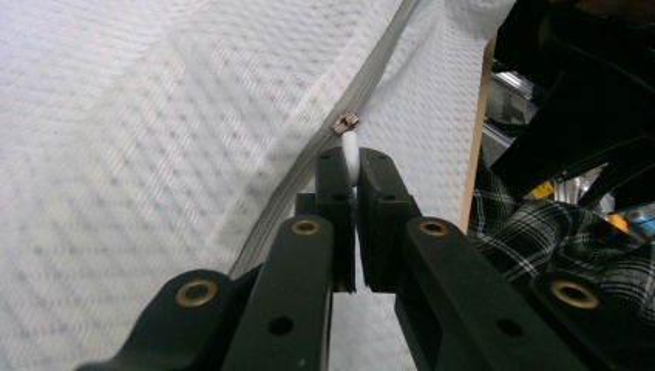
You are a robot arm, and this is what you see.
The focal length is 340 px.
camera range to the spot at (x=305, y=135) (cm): 16.7
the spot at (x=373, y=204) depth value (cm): 8.6
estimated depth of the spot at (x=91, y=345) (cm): 10.6
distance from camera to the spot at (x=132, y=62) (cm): 15.9
